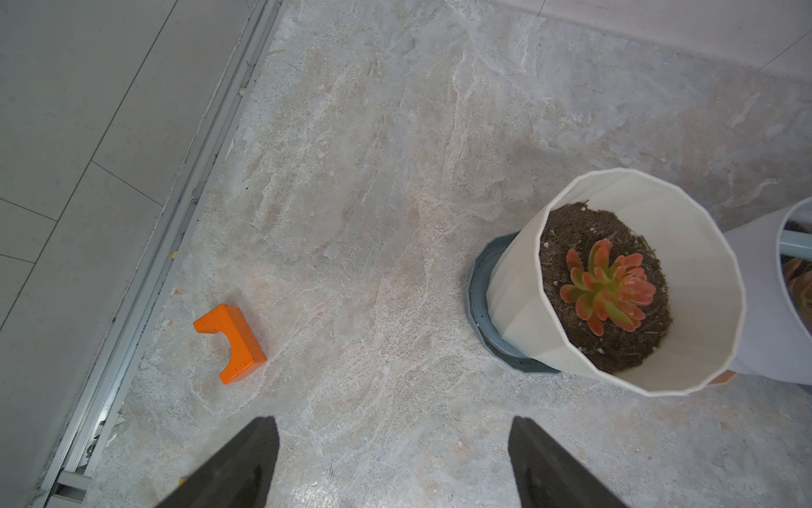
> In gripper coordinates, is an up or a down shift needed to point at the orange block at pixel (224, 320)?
down
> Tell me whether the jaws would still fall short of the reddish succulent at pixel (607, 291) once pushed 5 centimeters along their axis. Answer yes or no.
yes
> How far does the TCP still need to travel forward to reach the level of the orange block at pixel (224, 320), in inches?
around 5.7 inches
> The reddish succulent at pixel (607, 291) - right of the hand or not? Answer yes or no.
yes
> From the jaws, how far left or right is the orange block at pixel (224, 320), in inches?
6.0 inches left
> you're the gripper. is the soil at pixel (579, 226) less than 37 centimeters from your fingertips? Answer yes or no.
yes
